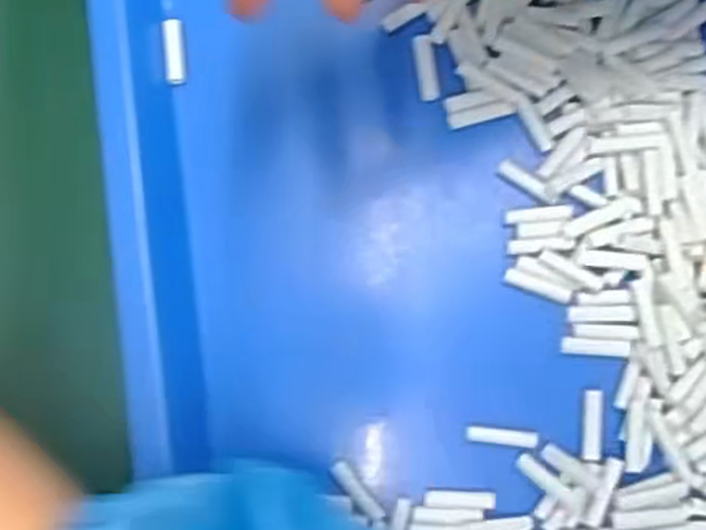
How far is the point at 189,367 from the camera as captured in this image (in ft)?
0.98

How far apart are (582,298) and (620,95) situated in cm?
7.0

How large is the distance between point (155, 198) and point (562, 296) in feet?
0.47

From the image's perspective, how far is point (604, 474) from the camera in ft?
0.94

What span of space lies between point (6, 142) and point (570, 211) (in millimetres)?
202

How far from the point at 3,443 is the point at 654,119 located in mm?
225

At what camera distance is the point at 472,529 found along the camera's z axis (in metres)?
0.29

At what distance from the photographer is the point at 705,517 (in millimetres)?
289

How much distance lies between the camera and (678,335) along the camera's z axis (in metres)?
0.29

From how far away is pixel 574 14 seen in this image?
0.31m

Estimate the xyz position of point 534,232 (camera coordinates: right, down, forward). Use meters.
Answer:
(0.060, -0.011, 0.303)

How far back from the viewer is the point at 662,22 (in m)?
0.31

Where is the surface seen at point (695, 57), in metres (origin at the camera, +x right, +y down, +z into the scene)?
(0.115, -0.070, 0.309)

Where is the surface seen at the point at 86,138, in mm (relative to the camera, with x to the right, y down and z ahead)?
(-102, -48, 335)

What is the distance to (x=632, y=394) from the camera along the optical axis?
0.965ft

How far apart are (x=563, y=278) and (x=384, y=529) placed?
101 mm

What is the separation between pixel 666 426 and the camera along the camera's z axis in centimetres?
29.0
